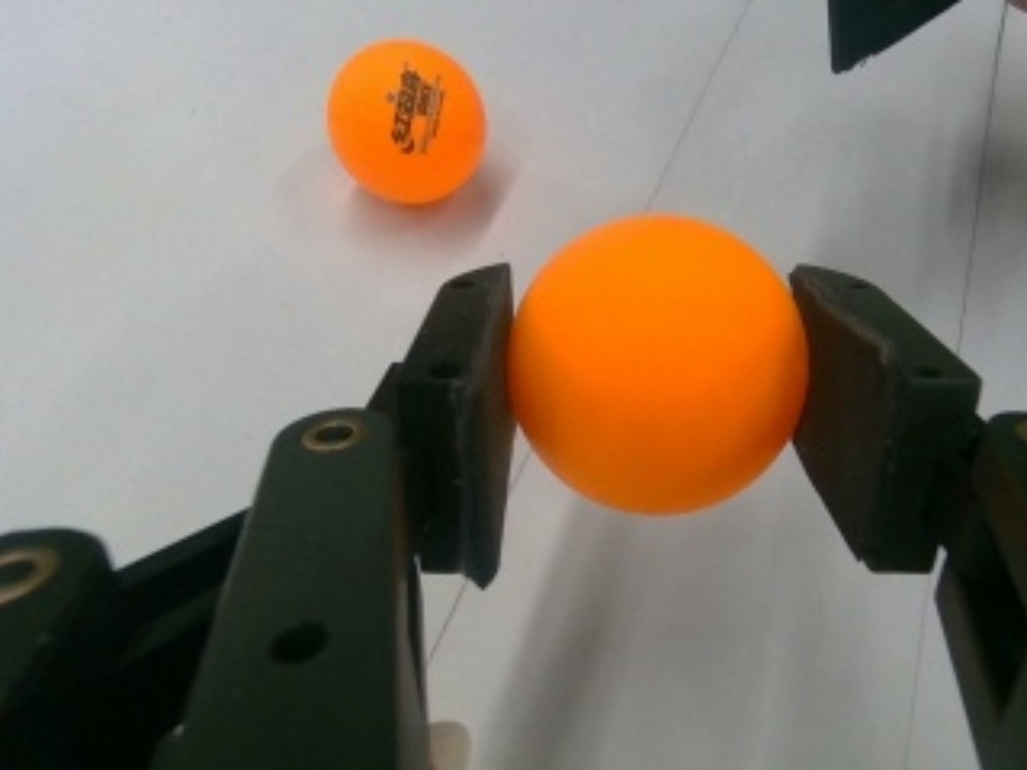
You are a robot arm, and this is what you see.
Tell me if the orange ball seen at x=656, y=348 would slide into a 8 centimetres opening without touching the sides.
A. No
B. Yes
B
